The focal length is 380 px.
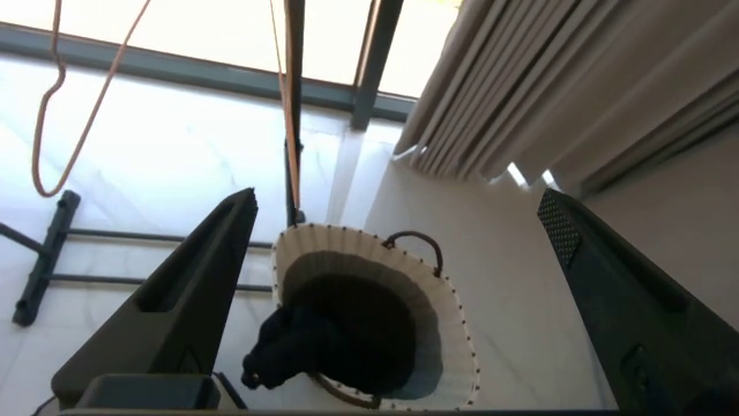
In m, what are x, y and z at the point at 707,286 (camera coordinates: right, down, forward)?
(0.931, 0.219, 1.012)

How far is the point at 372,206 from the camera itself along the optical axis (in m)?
1.315

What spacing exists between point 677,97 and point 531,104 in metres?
0.386

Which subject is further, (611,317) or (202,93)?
(202,93)

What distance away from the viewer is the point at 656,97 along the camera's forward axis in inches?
40.06

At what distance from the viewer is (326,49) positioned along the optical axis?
1209mm

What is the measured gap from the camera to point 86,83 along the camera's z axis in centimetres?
116.9

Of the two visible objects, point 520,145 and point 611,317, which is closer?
point 611,317

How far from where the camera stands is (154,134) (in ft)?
3.868

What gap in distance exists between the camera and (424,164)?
1352 mm

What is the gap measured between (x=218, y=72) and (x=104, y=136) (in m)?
0.408

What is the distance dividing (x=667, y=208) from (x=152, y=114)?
1.653 metres

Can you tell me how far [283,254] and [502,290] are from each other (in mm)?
868

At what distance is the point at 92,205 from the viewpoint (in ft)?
3.543

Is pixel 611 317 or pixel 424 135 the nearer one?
pixel 611 317

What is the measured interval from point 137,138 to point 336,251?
0.779 metres

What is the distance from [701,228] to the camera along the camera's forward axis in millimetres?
1045

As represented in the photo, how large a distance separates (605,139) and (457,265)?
2.072ft

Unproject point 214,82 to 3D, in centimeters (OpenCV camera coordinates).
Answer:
(-52.0, -41.8, 124.7)

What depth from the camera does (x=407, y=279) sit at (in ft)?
3.066

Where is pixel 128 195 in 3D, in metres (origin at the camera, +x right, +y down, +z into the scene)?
(-0.723, -0.033, 1.111)
